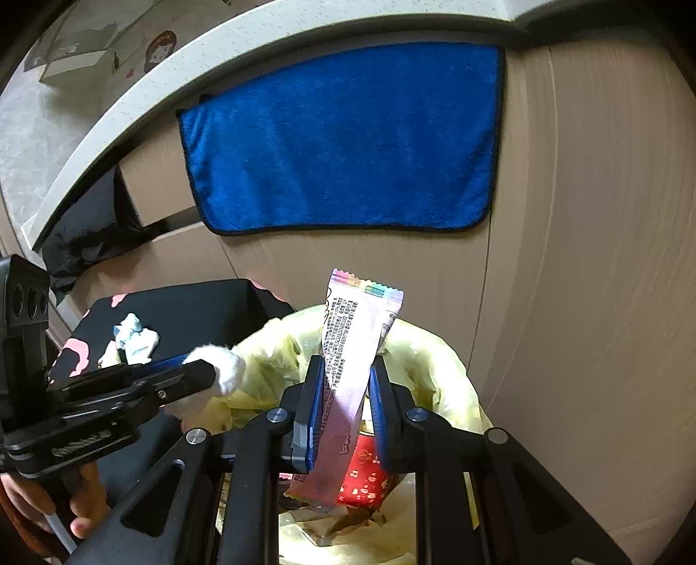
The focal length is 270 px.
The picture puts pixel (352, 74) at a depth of 20 centimeters.
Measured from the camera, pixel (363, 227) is 31 centimeters away.
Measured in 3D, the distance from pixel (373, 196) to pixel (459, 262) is 14 centimeters.
